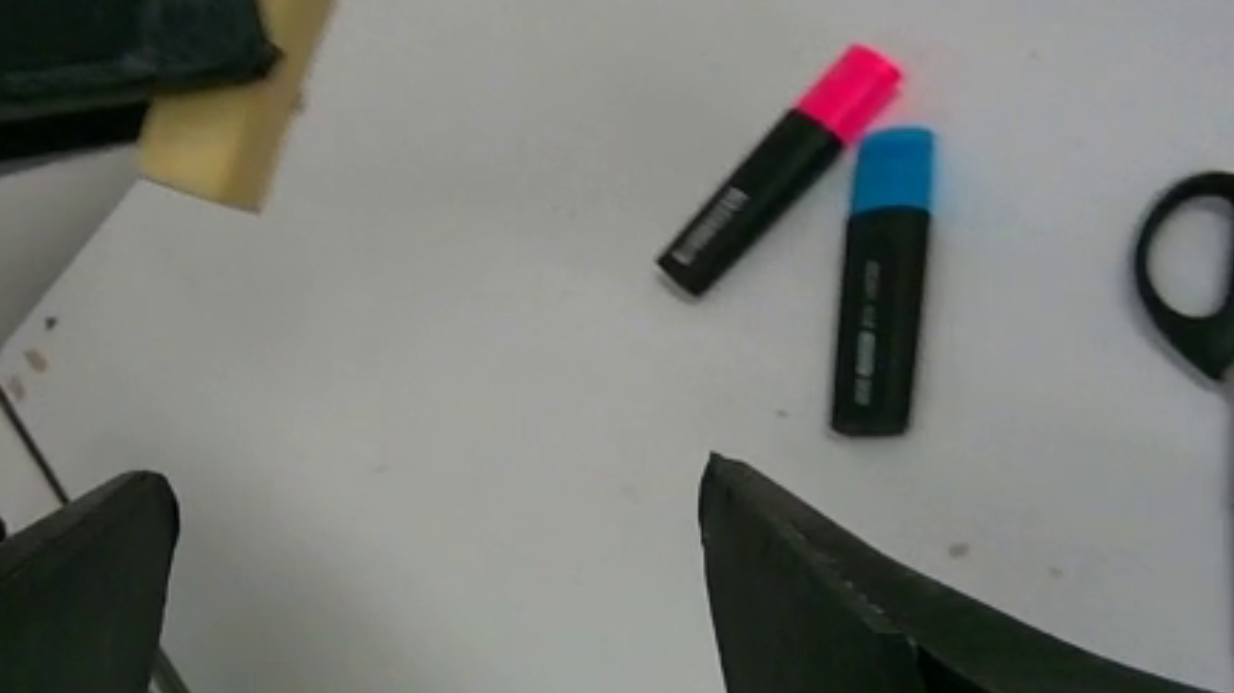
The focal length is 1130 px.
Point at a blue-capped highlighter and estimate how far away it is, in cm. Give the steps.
Pixel: (890, 192)
Edges: (841, 278), (924, 285)
Span in pixels = √((924 - 841)² + (285 - 278)²) = 83 px
Physical span ≈ 2.4 cm
Depth = focal length × physical span / span in pixels = 1130 × 2.4 / 83 = 32.7 cm
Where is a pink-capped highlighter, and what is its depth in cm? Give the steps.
Pixel: (859, 86)
Edges: (674, 280), (885, 60)
Span in pixels = √((885 - 674)² + (280 - 60)²) = 305 px
Physical span ≈ 10.4 cm
Depth = focal length × physical span / span in pixels = 1130 × 10.4 / 305 = 38.5 cm
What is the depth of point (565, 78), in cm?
50.0
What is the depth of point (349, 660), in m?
0.404
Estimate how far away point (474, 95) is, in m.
0.531
